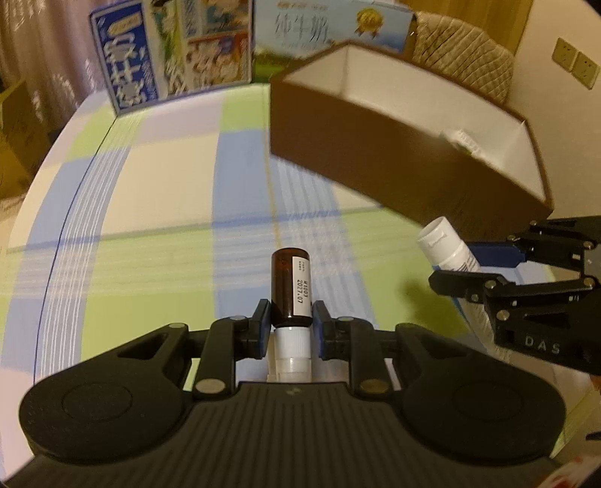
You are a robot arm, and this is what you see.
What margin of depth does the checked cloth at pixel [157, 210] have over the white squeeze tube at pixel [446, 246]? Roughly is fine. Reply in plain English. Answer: From the viewpoint, the checked cloth at pixel [157, 210] is farther than the white squeeze tube at pixel [446, 246] by approximately 0.14m.
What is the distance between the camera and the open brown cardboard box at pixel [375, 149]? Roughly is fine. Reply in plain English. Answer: From the viewpoint of this photo, the open brown cardboard box at pixel [375, 149] is 0.27m away.
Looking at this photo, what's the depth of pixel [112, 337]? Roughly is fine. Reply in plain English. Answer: From where the picture was taken, pixel [112, 337] is about 0.22m away.
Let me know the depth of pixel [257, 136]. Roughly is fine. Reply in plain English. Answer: From the viewpoint of this photo, pixel [257, 136] is 0.39m away.
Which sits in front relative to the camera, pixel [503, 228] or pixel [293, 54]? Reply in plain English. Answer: Looking at pixel [503, 228] and pixel [293, 54], what sits nearer the lens is pixel [503, 228].
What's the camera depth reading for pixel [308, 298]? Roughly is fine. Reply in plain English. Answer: Measured from the camera, pixel [308, 298] is 0.15m away.
